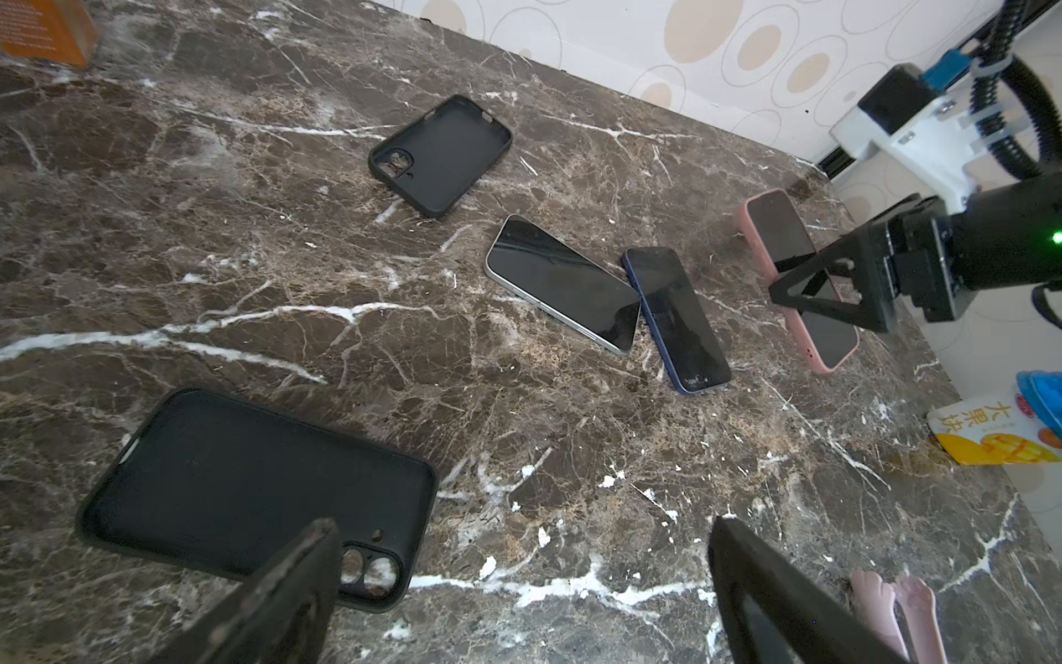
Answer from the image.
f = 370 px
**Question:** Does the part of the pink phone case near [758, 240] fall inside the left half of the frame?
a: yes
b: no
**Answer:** b

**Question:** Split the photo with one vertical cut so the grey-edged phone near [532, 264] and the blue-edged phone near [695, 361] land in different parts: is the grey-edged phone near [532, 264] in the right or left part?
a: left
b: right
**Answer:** a

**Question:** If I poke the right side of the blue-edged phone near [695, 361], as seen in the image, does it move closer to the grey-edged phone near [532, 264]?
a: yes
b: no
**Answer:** a

